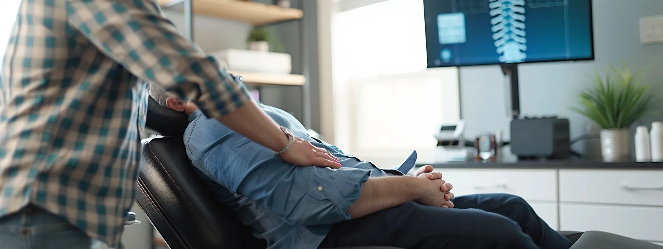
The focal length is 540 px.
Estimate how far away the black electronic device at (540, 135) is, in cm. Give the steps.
Opposite edges: (510, 137), (569, 137)
True span ≈ 26.7 cm
Apparent span = 569 − 510 = 59 px
Depth = focal length × true span / apparent span = 540 × 26.7 / 59 = 244.4 cm
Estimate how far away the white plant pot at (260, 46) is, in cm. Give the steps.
Opposite edges: (248, 46), (269, 46)
True span ≈ 12.1 cm
Apparent span = 269 − 248 = 21 px
Depth = focal length × true span / apparent span = 540 × 12.1 / 21 = 311.1 cm
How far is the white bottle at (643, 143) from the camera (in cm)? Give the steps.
Opposite edges: (641, 125), (643, 162)
True span ≈ 15.2 cm
Apparent span = √((643 − 641)² + (162 − 125)²) = 37 px
Depth = focal length × true span / apparent span = 540 × 15.2 / 37 = 221.8 cm
